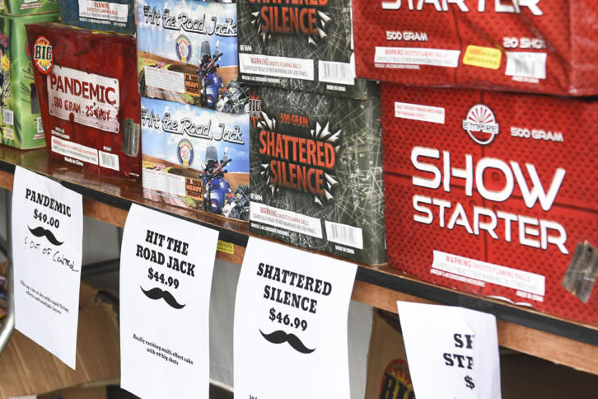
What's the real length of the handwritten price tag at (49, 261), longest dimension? 0.27 meters.
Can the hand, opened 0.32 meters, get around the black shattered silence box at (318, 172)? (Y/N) Y.
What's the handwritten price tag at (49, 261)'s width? 0.10 meters.
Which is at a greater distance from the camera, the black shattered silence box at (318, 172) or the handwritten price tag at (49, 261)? The handwritten price tag.
